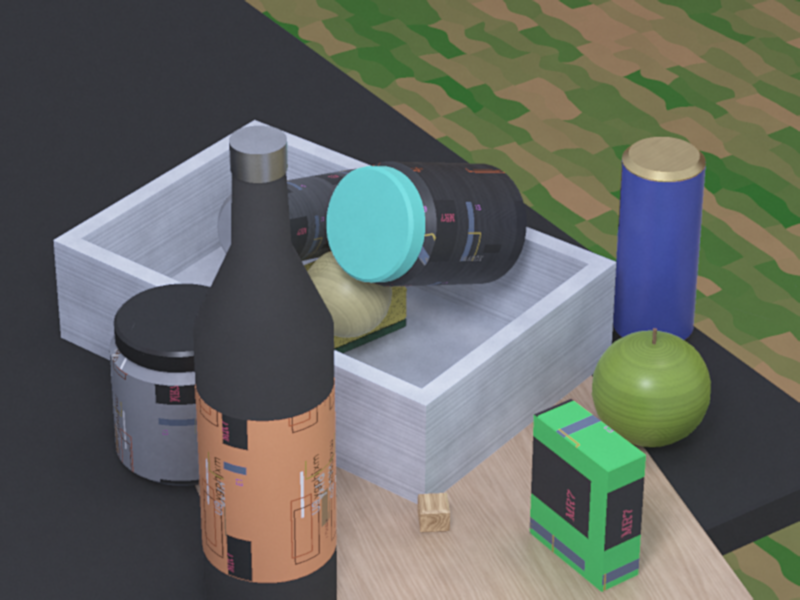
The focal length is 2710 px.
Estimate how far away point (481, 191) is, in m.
1.690
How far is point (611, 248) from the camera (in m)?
3.615
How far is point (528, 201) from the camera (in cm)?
371.7
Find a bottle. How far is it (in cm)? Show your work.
Pixel: (265, 399)
Edges: (194, 364), (333, 361)
Apparent size = sqrt((333 - 194)**2 + (364 - 361)**2) = 139 px
Physical size ~ 7.4 cm
Depth = focal length * physical size / apparent size = 2710 * 7.4 / 139 = 144.3 cm
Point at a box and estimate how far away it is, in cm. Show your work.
Pixel: (587, 494)
Edges: (584, 577), (590, 413)
Apparent size = sqrt((590 - 584)**2 + (577 - 413)**2) = 164 px
Physical size ~ 9.7 cm
Depth = focal length * physical size / apparent size = 2710 * 9.7 / 164 = 160.3 cm
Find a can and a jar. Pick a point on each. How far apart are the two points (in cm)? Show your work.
Can: pixel (658, 237), depth ~ 172.4 cm
Jar: pixel (426, 223), depth ~ 164.8 cm
Offset in the image plane ~ 14.8 cm
Depth offset = 172.4 - 164.8 = 7.6 cm
Straight-line distance = sqrt(offset in the image plane**2 + depth offset**2) = sqrt(14.8**2 + 7.6**2) = 16.6 cm
